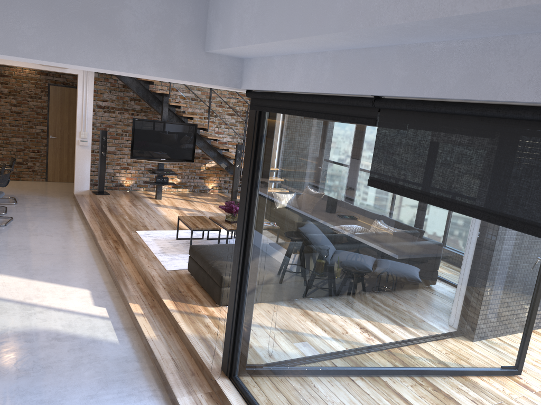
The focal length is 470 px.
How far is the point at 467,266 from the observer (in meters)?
1.66

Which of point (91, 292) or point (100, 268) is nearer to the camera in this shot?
point (91, 292)

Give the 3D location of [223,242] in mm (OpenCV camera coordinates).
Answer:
(-674, 471, 6755)

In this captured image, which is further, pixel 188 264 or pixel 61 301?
pixel 188 264

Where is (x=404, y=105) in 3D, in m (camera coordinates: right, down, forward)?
(0.50, -0.39, 1.74)

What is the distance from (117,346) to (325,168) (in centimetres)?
268

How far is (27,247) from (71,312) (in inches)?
84.0

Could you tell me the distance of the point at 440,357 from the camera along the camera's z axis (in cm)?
176

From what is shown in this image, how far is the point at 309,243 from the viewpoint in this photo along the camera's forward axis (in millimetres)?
2550

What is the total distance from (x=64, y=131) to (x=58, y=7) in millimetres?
8673

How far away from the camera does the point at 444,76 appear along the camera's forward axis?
1.55 meters

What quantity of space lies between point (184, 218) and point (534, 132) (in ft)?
17.9

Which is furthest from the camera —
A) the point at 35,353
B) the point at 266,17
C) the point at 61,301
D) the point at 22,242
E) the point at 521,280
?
the point at 22,242

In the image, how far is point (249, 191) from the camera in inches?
123

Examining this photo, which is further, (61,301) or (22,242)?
(22,242)

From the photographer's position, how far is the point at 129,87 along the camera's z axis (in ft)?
28.1

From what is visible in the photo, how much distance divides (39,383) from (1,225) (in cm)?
427

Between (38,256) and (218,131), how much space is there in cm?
513

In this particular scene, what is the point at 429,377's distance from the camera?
181 cm

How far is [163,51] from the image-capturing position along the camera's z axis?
106 inches

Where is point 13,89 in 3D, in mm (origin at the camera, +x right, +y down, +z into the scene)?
(-5317, -2482, 9690)

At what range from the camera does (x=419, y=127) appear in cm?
173

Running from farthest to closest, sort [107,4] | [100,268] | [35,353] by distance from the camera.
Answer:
[100,268] > [35,353] > [107,4]
